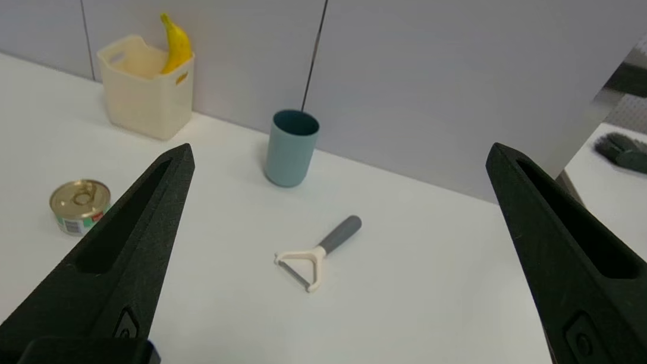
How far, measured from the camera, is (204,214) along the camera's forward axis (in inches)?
20.88

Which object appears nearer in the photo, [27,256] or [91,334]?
[91,334]

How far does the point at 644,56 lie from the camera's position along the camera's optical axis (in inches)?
22.83

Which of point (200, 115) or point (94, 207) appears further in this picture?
point (200, 115)

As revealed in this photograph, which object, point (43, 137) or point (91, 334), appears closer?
point (91, 334)

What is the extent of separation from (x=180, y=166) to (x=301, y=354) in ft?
1.204

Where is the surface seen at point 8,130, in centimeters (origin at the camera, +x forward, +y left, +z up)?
(55.8, 48.1, 7.8)

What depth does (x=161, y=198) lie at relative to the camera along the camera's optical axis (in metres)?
0.091

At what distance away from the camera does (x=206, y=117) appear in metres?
0.692

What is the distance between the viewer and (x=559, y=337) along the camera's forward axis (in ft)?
0.275

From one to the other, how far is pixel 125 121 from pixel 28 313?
0.629 m

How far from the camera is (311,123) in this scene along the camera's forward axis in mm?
580

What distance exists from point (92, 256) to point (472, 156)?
640 mm

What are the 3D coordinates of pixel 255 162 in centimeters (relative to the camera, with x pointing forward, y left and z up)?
(63.5, 11.4, 3.2)

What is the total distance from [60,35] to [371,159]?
60.1 cm

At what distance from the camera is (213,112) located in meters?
0.693

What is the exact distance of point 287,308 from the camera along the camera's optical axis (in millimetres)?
456

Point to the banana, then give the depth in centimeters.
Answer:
[176,45], 58.6 centimeters
